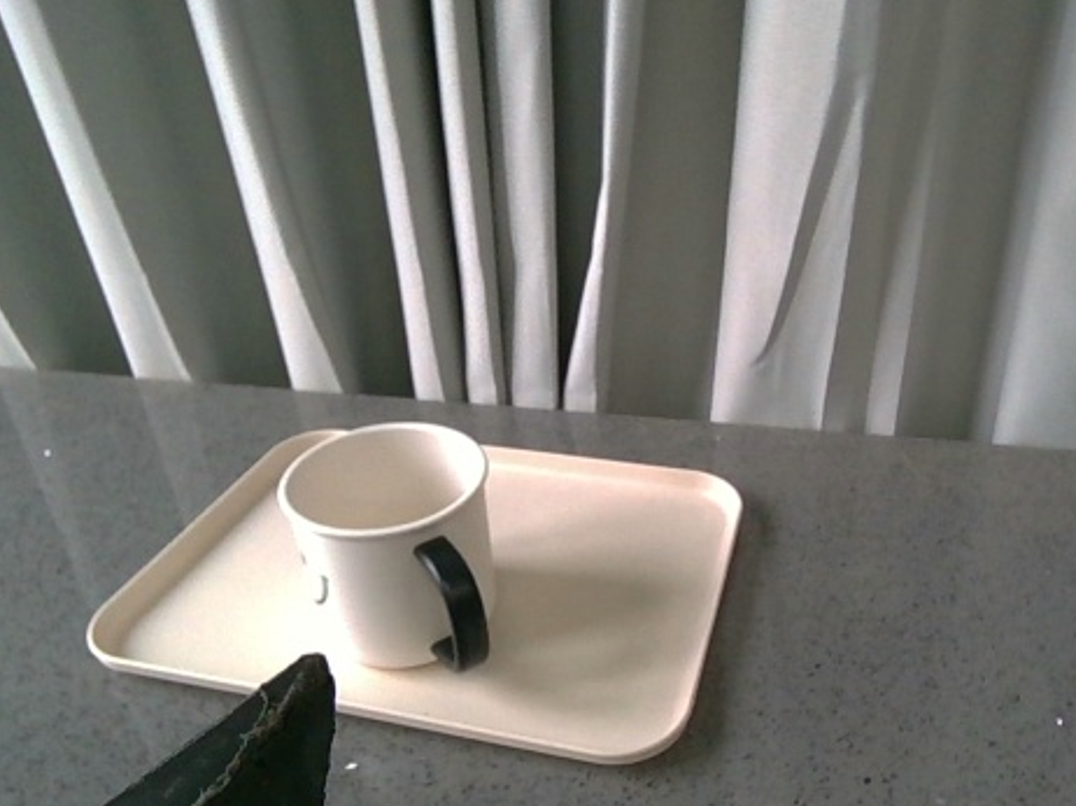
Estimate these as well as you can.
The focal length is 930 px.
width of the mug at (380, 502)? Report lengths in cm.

8.2 centimetres

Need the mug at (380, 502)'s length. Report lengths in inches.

4.6 inches

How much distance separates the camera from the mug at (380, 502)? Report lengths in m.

0.460 metres

